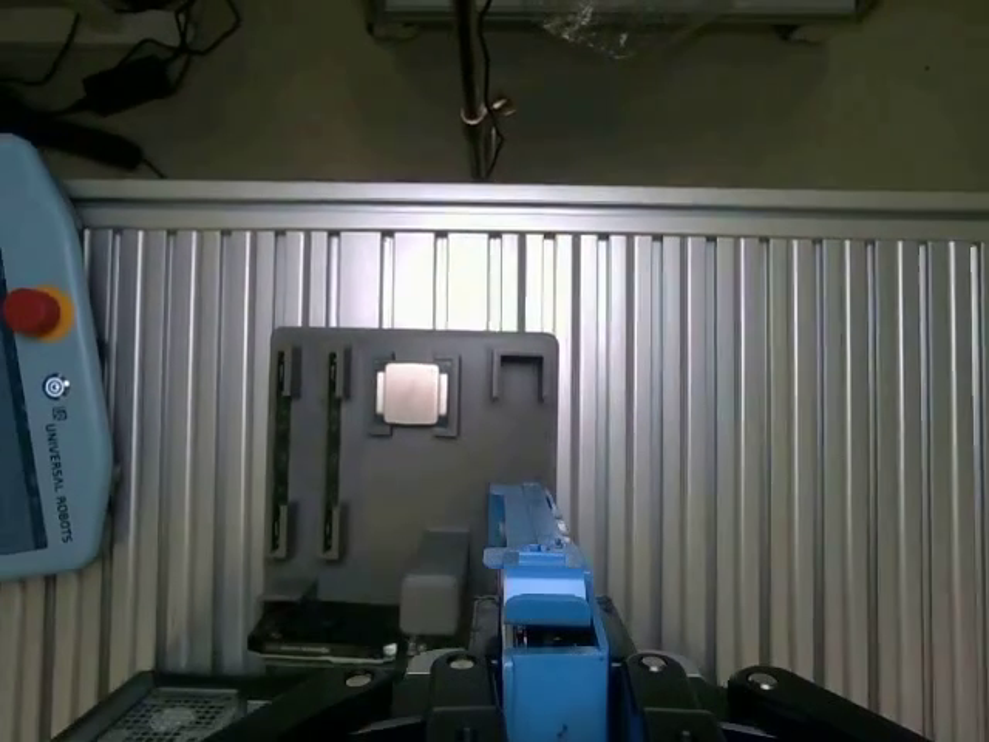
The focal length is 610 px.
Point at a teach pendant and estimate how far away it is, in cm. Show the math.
Location: (39, 357)
Edge pixels: (56, 183), (56, 572)
Size in the image = 572 − 183 = 389 px
True size ≈ 26.1 cm
Distance from the camera = focal length × true size ÷ size in the image = 610 × 26.1 ÷ 389 = 40.9 cm
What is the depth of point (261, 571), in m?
0.433
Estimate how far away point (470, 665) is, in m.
0.099
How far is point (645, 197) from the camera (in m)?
0.449
